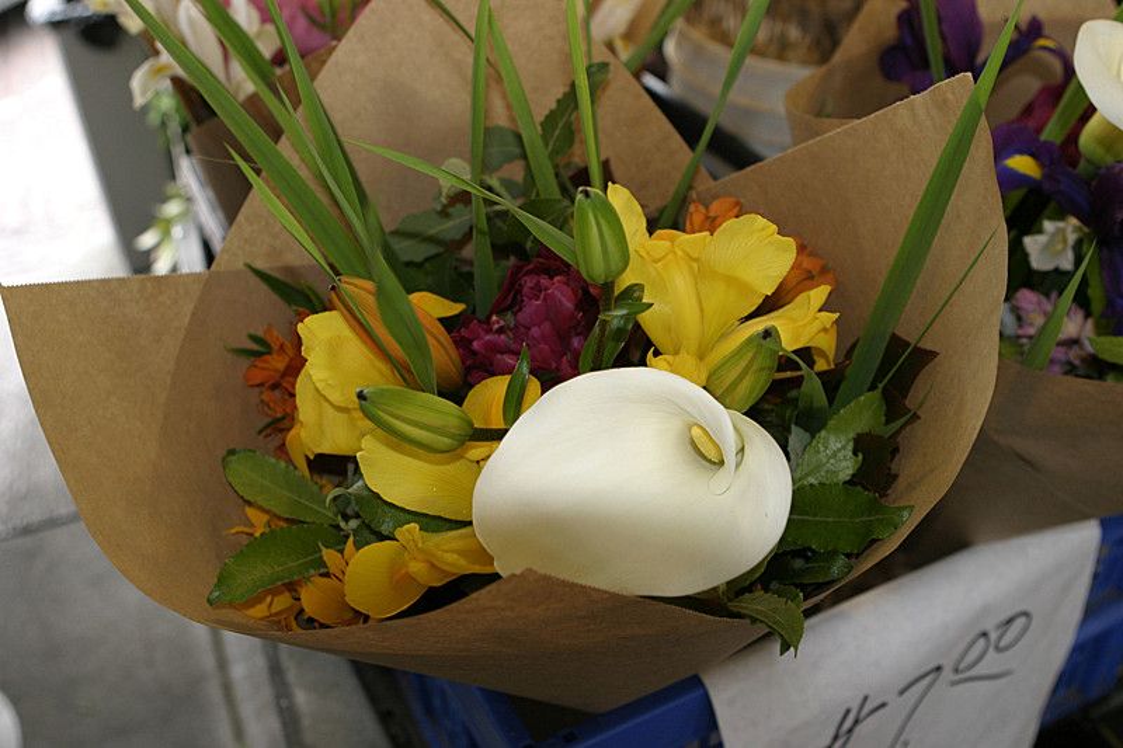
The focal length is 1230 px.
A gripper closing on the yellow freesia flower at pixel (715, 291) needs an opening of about 7.5 cm.
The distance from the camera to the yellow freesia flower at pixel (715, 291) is 43.4 cm.
